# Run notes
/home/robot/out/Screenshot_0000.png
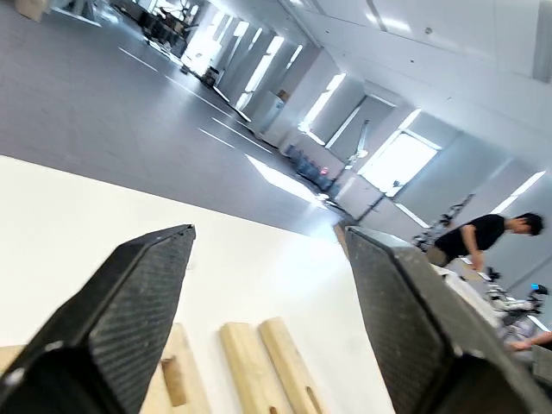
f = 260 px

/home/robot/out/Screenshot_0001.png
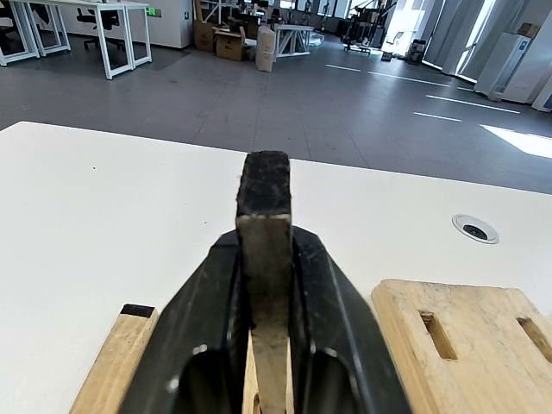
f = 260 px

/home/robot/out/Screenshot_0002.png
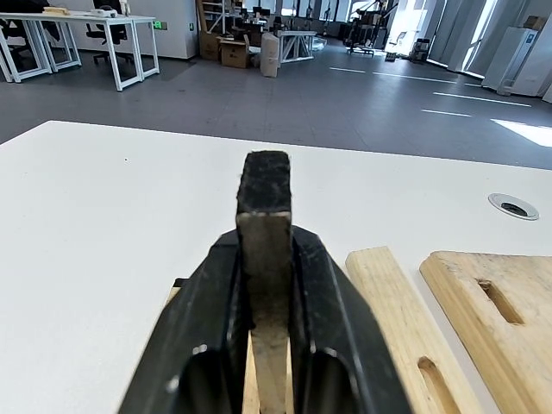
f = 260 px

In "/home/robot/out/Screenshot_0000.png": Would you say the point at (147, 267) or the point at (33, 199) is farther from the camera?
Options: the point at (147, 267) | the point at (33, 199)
the point at (33, 199)
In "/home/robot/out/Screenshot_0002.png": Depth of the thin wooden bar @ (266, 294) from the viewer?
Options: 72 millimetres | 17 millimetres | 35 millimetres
72 millimetres
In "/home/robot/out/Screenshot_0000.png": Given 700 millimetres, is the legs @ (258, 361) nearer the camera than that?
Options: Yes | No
Yes
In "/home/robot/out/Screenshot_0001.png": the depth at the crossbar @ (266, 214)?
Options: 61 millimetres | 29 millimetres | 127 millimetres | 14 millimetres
61 millimetres
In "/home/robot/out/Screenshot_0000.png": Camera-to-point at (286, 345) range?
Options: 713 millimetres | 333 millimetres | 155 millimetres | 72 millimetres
333 millimetres
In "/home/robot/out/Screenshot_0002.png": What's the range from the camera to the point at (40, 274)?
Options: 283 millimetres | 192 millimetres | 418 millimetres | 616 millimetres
192 millimetres
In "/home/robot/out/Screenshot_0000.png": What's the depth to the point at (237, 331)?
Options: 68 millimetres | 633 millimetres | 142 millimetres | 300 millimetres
300 millimetres
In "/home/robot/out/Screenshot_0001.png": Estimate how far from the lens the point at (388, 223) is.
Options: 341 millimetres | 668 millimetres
341 millimetres
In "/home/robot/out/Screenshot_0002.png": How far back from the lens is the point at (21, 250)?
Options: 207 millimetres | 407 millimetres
207 millimetres
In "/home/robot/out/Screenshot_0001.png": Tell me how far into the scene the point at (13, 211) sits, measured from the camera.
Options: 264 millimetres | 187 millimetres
264 millimetres
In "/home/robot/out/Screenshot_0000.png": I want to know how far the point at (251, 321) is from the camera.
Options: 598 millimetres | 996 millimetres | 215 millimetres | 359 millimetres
359 millimetres
